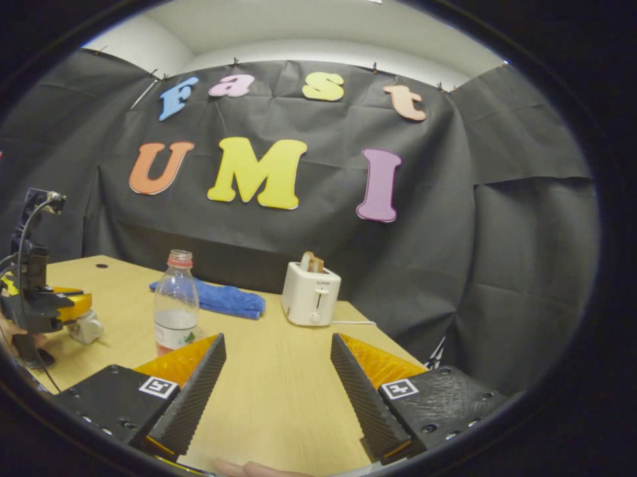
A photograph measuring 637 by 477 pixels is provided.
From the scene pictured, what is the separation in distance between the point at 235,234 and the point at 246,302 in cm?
30.2

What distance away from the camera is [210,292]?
55.0 centimetres

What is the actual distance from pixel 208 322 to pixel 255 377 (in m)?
0.24

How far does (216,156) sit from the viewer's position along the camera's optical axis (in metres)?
0.75

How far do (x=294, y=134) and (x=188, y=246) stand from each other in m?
0.67

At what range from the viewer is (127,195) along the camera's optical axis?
27.65 inches

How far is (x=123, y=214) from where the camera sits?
695mm

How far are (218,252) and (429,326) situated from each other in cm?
87.4

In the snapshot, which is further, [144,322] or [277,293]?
[277,293]

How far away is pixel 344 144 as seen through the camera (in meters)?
0.77

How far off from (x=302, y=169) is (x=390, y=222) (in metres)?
0.39

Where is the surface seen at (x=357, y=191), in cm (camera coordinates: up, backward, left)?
(19.0, -74.6, -14.6)

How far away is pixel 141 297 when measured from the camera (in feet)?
1.43

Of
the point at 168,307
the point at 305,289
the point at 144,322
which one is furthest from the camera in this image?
the point at 305,289

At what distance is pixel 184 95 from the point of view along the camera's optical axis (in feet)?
2.49

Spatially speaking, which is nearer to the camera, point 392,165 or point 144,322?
point 144,322

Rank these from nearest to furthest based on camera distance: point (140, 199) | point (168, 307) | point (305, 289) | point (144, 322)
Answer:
1. point (168, 307)
2. point (144, 322)
3. point (305, 289)
4. point (140, 199)

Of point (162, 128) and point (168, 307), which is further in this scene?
point (162, 128)

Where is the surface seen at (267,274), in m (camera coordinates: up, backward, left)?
(-0.153, -0.763, 0.188)

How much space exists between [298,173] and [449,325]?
87.9cm

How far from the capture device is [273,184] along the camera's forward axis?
2.442 feet

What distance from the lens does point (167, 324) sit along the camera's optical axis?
0.19m

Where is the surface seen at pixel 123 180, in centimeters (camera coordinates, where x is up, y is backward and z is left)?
(35.9, -70.5, 97.8)
